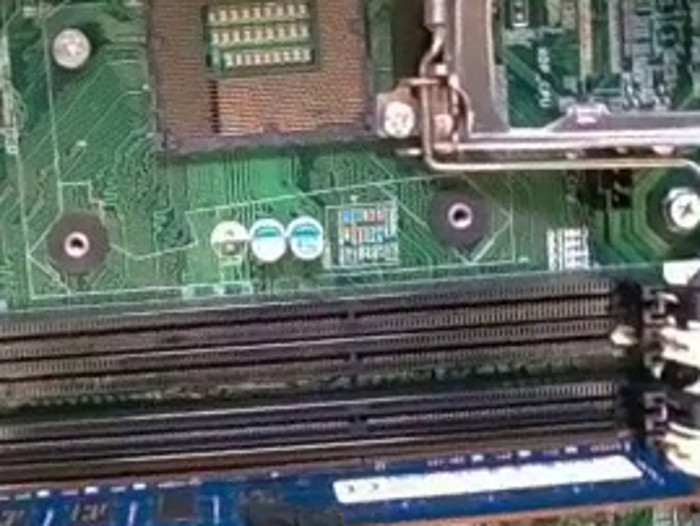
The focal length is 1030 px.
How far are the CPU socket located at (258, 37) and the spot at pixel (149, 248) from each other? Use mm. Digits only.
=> 46
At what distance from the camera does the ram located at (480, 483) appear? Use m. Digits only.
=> 0.190
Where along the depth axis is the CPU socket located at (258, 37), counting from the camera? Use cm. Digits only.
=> 19.6
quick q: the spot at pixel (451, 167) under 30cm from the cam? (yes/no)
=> Yes
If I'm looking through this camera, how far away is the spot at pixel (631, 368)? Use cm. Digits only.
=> 20.9
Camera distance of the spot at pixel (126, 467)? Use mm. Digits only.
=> 202
